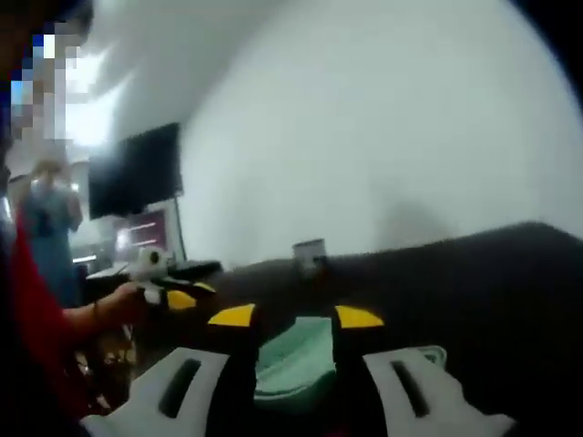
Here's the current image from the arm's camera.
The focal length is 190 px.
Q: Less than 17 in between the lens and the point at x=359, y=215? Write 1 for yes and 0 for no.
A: 0
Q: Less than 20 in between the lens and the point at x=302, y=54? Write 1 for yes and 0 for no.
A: 0
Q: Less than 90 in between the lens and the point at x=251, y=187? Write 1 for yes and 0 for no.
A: 1
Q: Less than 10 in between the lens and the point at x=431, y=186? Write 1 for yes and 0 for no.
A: 0
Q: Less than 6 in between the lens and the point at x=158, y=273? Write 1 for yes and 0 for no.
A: 0
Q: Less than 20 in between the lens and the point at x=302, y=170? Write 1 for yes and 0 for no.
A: 0
